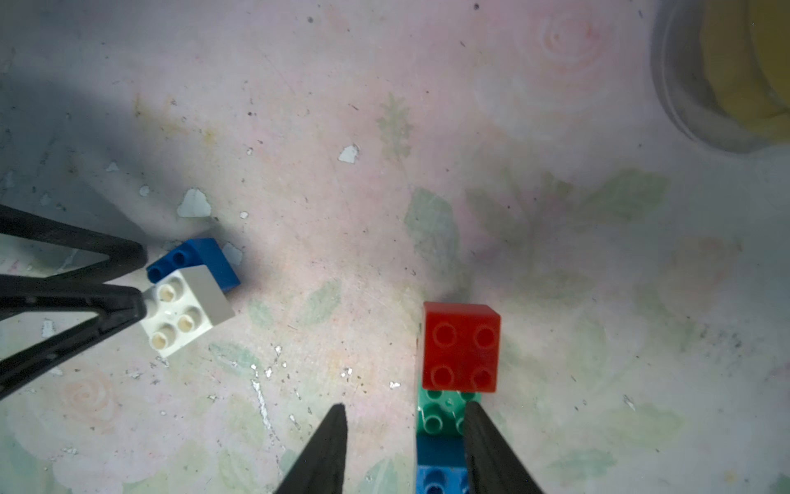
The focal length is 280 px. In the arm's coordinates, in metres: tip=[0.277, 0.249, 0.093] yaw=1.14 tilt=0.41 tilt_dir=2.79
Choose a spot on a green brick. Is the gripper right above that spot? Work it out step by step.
Green brick: pixel (440, 405)
Where the gripper would land: (403, 332)
Offset right in the image ≈ 0.019 m
Offset up in the image ≈ -0.021 m
Image right, in the arm's axes = (cos(yaw), sin(yaw)) = (cos(1.14), sin(1.14)) = (0.418, 0.909)
Image up, in the arm's axes = (-sin(yaw), cos(yaw)) = (-0.909, 0.418)
Move = offset right × image right + offset up × image up = 0.019 × (0.418, 0.909) + (-0.021) × (-0.909, 0.418) = (0.027, 0.008) m
Goal = tip + move = (0.277, 0.249) + (0.027, 0.008) = (0.304, 0.257) m
Length of the move = √(0.027² + 0.008²) = 0.028 m
Lined up (within 0.02 m)? 0.028 ≥ 0.02, so no
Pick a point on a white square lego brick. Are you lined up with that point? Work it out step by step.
White square lego brick: pixel (187, 306)
Where the gripper would land: (403, 332)
Offset right in the image ≈ -0.110 m
Offset up in the image ≈ 0.022 m
Image right, in the arm's axes = (cos(yaw), sin(yaw)) = (cos(1.14), sin(1.14)) = (0.418, 0.909)
Image up, in the arm's axes = (-sin(yaw), cos(yaw)) = (-0.909, 0.418)
Move = offset right × image right + offset up × image up = -0.110 × (0.418, 0.909) + 0.022 × (-0.909, 0.418) = (-0.066, -0.091) m
Goal = tip + move = (0.277, 0.249) + (-0.066, -0.091) = (0.211, 0.158) m
Length of the move = √((-0.066)² + (-0.091)²) = 0.112 m
Lined up (within 0.02 m)? 0.112 ≥ 0.02, so no
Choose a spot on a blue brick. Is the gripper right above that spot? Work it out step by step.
Blue brick: pixel (198, 251)
Where the gripper would land: (403, 332)
Offset right in the image ≈ -0.117 m
Offset up in the image ≈ 0.047 m
Image right, in the arm's axes = (cos(yaw), sin(yaw)) = (cos(1.14), sin(1.14)) = (0.418, 0.909)
Image up, in the arm's axes = (-sin(yaw), cos(yaw)) = (-0.909, 0.418)
Move = offset right × image right + offset up × image up = -0.117 × (0.418, 0.909) + 0.047 × (-0.909, 0.418) = (-0.092, -0.087) m
Goal = tip + move = (0.277, 0.249) + (-0.092, -0.087) = (0.185, 0.162) m
Length of the move = √((-0.092)² + (-0.087)²) = 0.127 m
Lined up (within 0.02 m)? 0.127 ≥ 0.02, so no
